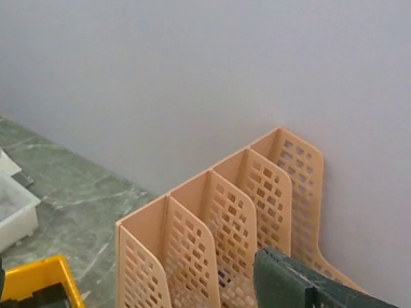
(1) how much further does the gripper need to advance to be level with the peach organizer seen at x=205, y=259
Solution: Around 210 millimetres to go.
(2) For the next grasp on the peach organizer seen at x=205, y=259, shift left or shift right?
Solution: The peach organizer seen at x=205, y=259? right.
